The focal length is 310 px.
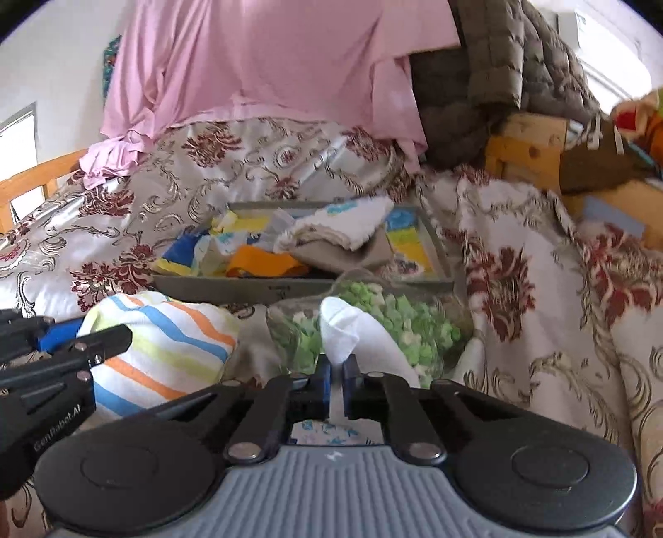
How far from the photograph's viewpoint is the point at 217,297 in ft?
1.08

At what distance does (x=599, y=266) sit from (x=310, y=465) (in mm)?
330

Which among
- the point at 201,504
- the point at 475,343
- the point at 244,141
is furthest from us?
the point at 244,141

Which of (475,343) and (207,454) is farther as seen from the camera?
(475,343)

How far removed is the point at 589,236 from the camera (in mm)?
275

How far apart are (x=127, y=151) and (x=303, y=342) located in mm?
843

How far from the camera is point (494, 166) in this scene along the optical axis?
608 millimetres

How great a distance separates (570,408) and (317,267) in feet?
0.90

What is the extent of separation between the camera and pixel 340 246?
334mm

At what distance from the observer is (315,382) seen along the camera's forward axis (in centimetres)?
9.7

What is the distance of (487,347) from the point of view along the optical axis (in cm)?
24.5

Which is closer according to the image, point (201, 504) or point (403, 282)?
point (201, 504)

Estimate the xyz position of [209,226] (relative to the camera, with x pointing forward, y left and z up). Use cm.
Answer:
(48.8, 21.6, 10.4)

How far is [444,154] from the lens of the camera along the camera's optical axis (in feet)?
2.23

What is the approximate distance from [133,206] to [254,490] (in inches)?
25.00

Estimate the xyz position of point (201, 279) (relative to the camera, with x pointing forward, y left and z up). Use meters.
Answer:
(0.321, 0.150, 0.009)

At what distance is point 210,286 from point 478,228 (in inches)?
14.10

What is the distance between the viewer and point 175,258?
368 mm

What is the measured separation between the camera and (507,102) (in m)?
0.47

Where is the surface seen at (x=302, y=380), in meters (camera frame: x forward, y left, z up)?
(0.095, 0.011, -0.030)

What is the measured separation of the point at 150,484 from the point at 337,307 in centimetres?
10.5

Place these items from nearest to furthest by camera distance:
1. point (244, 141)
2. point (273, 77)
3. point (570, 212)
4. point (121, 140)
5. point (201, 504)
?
point (201, 504) < point (570, 212) < point (244, 141) < point (121, 140) < point (273, 77)

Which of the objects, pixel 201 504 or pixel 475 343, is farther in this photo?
pixel 475 343
